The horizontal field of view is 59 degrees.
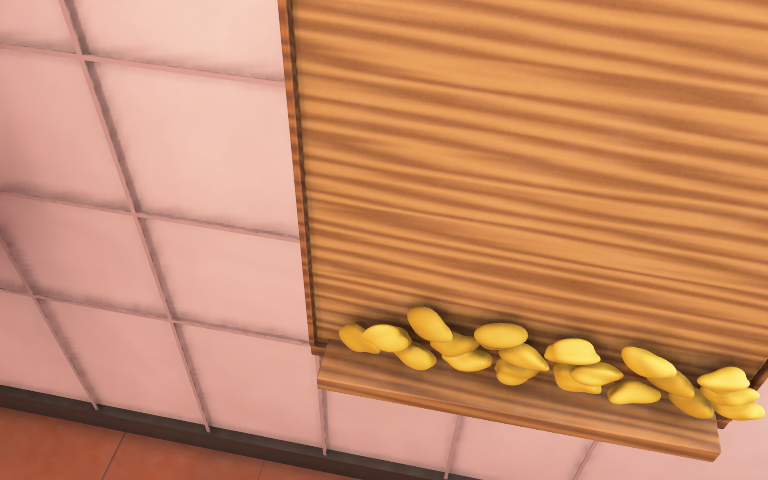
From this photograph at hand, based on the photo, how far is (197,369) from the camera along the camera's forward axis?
1.507m

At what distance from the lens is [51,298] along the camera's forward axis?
1375 mm

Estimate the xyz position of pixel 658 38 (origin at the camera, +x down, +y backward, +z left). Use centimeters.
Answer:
(-18.6, -62.2, -25.3)

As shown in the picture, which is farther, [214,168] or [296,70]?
[214,168]

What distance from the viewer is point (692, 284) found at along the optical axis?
0.840m

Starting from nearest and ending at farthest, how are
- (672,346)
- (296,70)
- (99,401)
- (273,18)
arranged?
(296,70)
(273,18)
(672,346)
(99,401)

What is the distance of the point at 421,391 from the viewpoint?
1020 mm

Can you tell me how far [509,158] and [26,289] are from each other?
3.651 ft

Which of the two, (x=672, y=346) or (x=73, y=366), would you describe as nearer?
(x=672, y=346)

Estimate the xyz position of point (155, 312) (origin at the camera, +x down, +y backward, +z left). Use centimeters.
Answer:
(14.7, -137.0, 46.5)

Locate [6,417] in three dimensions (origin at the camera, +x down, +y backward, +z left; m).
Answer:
(0.472, -1.791, 1.004)

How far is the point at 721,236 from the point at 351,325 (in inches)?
20.14

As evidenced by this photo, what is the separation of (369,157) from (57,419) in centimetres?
143.3

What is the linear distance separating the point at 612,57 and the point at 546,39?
0.215ft

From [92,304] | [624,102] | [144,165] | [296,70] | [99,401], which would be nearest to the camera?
[624,102]

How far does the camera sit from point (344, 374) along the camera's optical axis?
1037mm

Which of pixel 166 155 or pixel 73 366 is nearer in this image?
pixel 166 155

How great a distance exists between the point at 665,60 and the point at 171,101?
654 mm

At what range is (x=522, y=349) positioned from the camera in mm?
938

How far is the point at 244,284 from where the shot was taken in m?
1.242

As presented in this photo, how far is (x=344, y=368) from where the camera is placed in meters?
1.044

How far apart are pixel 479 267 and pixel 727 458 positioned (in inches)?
32.72

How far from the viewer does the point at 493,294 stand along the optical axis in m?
0.927
